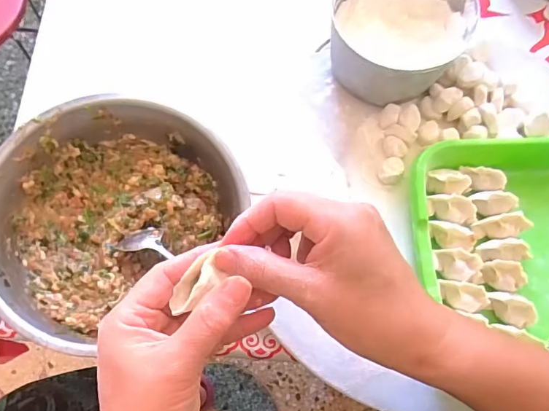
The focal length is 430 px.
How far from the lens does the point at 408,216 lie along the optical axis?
1.501 ft

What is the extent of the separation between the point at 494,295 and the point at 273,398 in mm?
675

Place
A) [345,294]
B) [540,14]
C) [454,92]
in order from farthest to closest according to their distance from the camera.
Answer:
[540,14]
[454,92]
[345,294]

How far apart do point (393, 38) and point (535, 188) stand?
0.222 metres

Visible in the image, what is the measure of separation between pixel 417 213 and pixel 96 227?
0.322 metres

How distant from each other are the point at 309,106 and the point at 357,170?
0.302 feet

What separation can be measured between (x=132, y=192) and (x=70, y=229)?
0.247ft

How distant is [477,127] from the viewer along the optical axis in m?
0.487

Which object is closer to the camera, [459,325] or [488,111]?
[459,325]

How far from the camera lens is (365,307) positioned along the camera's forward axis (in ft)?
0.728

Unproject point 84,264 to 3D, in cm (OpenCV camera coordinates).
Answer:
(-19.0, 6.0, 41.8)

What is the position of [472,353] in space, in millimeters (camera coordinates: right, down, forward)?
(104, 80, 226)

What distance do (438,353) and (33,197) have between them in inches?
15.68

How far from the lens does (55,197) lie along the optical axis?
0.445 metres

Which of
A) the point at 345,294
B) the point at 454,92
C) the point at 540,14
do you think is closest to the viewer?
the point at 345,294

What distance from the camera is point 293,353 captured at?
40.1cm

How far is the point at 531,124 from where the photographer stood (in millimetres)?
481

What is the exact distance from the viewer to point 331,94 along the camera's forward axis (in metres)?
0.517

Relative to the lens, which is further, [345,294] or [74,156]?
[74,156]

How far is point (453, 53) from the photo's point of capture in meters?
0.466

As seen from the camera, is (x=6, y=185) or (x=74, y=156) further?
(x=74, y=156)

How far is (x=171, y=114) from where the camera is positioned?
435 millimetres

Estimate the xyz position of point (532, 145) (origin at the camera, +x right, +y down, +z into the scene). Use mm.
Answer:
(254, -55, 462)
